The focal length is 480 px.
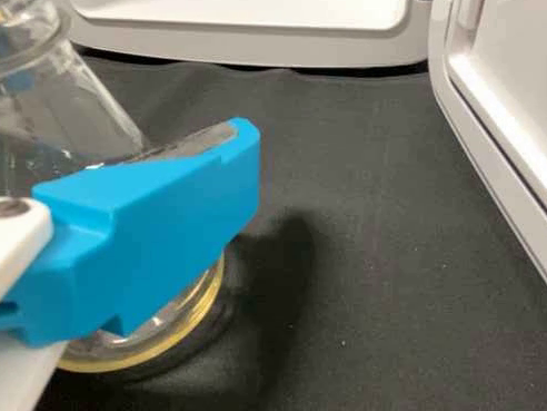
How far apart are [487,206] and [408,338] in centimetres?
7.5

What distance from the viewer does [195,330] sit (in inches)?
6.99

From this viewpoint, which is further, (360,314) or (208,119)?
(208,119)

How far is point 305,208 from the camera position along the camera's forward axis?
218 mm

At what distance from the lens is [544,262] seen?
0.172m

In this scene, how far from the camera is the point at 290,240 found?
0.205 meters

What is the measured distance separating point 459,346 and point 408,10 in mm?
181

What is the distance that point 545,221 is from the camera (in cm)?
16.7

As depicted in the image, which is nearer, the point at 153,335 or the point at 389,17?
the point at 153,335

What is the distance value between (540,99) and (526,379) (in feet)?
0.314

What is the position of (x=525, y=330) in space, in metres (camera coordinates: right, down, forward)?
(0.085, 0.042, 0.165)

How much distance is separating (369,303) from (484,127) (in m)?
0.089

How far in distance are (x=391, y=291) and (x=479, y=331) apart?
3.2cm

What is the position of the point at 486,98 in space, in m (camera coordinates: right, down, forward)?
(0.087, -0.043, 0.202)

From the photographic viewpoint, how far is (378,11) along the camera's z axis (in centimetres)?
28.5

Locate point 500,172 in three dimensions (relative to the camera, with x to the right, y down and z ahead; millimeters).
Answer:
(89, -13, 193)

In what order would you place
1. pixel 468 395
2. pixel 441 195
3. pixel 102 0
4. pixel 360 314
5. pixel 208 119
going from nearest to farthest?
pixel 468 395, pixel 360 314, pixel 441 195, pixel 208 119, pixel 102 0

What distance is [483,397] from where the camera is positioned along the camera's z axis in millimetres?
150

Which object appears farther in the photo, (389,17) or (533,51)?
(389,17)

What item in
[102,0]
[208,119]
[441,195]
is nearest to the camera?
[441,195]

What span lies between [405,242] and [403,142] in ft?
0.218

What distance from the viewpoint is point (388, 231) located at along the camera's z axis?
0.666 feet

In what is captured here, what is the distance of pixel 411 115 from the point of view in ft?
0.849
